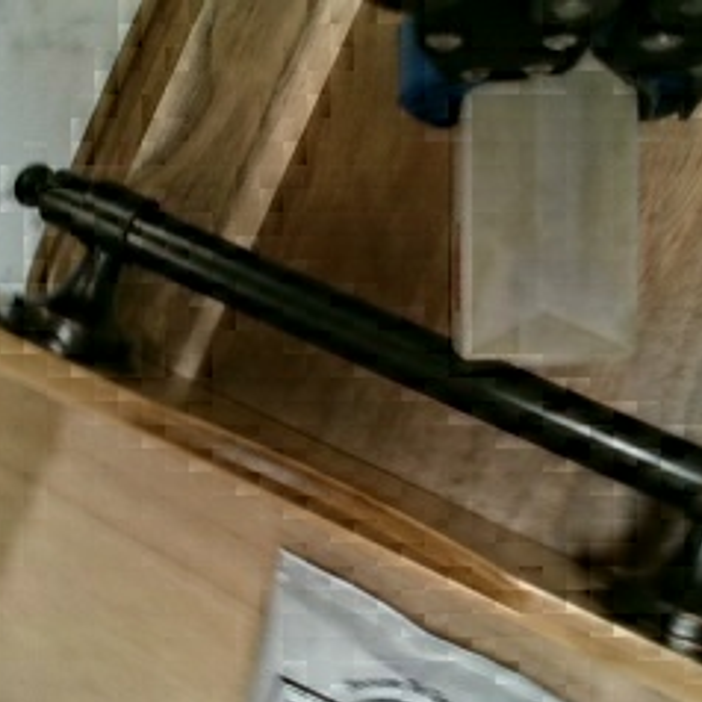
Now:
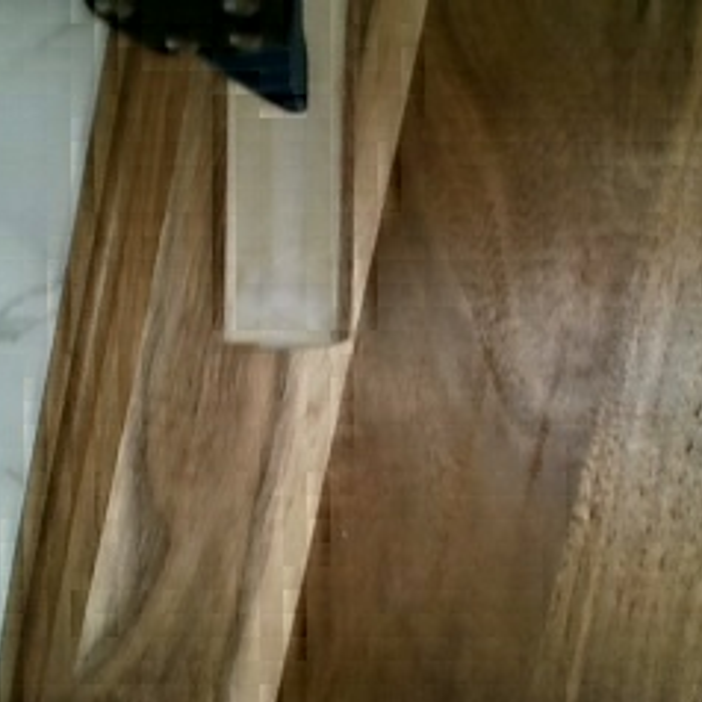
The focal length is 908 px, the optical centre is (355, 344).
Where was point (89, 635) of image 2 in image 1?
[140, 158]
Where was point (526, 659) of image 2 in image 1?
[441, 217]
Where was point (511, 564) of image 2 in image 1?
[446, 148]
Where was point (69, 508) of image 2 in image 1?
[148, 66]
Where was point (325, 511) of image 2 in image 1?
[325, 93]
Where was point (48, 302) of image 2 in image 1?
out of view
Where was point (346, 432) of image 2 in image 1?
[352, 39]
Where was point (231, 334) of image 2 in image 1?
out of view
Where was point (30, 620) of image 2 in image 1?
[102, 142]
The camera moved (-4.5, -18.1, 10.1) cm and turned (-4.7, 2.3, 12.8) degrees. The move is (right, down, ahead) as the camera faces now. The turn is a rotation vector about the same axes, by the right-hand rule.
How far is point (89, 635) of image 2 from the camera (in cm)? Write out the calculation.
In image 1: (140, 158)
Lens distortion: small
Corrected for the turn = (140, 158) rotated by (4.7, -2.3, -12.8) degrees = (52, 135)
Disparity in y = 135 − 635 = -500 px
Pixels from centre = 135 − 344 = -209 px
Depth = (focal length × move down − pixels from centre × move ahead) / disparity = (908 × (-18.1) − (-209) × 10.1) / (-500) = (-16434.8 − (-2110.9)) / (-500) = -14323.9 / (-500) = 28.6 cm
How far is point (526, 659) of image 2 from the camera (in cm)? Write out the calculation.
In image 1: (441, 217)
Lens distortion: small
Corrected for the turn = (441, 217) rotated by (4.7, -2.3, -12.8) degrees = (367, 129)
Disparity in y = 129 − 659 = -530 px
Pixels from centre = 129 − 344 = -215 px
Depth = (focal length × move down − pixels from centre × move ahead) / disparity = (908 × (-18.1) − (-215) × 10.1) / (-530) = (-16434.8 − (-2171.5)) / (-530) = -14263.3 / (-530) = 26.9 cm
